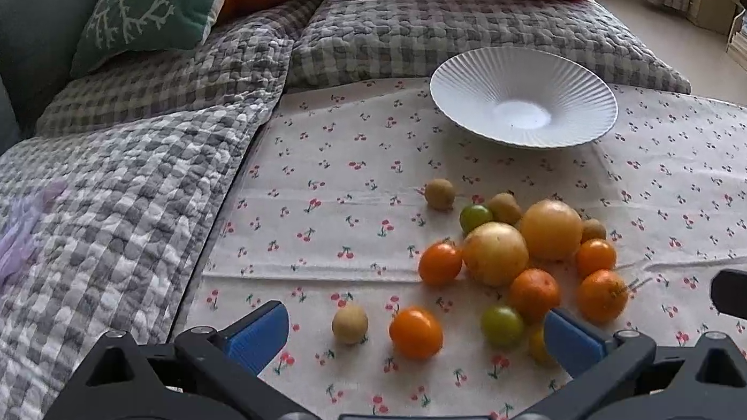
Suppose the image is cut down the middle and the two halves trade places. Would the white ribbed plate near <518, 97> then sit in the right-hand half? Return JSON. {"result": "no"}
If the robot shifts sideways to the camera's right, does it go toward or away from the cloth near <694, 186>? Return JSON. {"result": "toward"}
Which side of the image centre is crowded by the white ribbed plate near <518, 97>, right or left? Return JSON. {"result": "right"}
